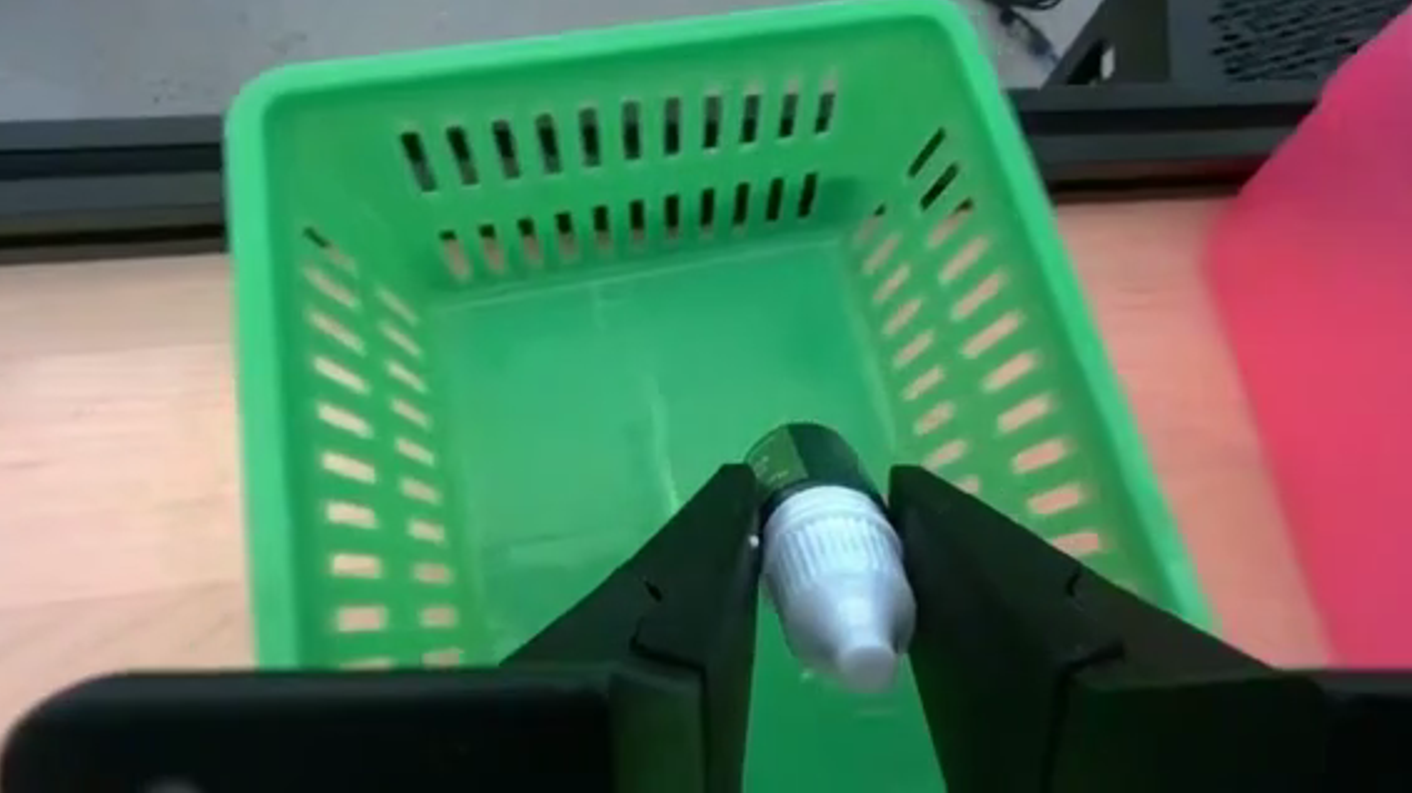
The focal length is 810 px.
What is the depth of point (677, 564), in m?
0.08
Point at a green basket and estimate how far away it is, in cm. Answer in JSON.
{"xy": [619, 245], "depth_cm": 16.1}
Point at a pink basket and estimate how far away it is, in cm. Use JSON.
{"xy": [1373, 245], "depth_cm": 14.3}
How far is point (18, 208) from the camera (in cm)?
14.0
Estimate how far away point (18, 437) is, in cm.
14.6
